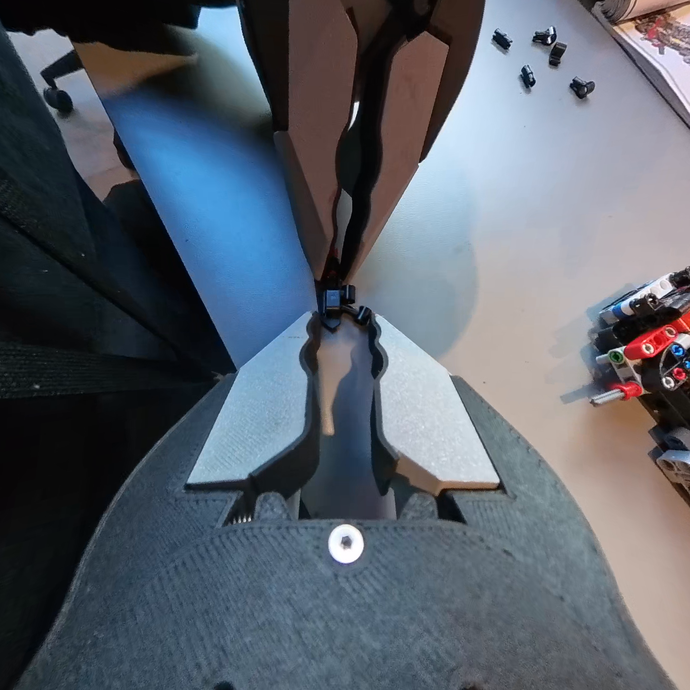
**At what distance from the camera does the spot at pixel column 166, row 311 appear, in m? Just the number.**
0.15

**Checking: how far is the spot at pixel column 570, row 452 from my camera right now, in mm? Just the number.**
145

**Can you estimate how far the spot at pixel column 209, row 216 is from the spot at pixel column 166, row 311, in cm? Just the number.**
6

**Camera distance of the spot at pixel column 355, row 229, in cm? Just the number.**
14

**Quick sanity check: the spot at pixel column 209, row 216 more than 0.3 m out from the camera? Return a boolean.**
false

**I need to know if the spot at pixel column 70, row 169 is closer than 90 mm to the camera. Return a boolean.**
false

